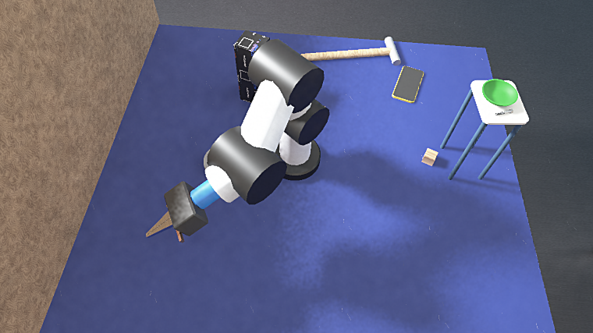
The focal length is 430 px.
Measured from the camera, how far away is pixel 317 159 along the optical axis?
1.142 metres

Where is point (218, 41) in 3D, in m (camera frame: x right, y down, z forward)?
(-0.259, -0.418, 1.427)

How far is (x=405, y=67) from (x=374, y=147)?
1.099 ft

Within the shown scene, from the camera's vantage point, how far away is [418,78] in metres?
1.349

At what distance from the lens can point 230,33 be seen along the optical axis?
4.761ft

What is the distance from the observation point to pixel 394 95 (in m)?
1.307

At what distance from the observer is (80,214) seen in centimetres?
105.6

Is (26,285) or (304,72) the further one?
(26,285)

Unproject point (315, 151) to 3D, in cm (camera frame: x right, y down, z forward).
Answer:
(5.2, -4.0, 115.5)

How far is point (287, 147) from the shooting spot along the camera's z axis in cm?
107.0

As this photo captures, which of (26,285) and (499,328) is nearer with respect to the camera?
(26,285)

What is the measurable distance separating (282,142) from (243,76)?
257 mm

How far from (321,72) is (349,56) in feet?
1.874

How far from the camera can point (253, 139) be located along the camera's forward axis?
0.807 m

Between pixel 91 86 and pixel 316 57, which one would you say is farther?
pixel 316 57

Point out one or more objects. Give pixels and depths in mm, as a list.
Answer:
- block (429,157): 1161 mm
- phone (408,84): 1333 mm
- hammer (359,53): 1383 mm
- bowl (499,93): 981 mm

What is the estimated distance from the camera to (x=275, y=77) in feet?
2.708

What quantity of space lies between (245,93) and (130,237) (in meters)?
0.508
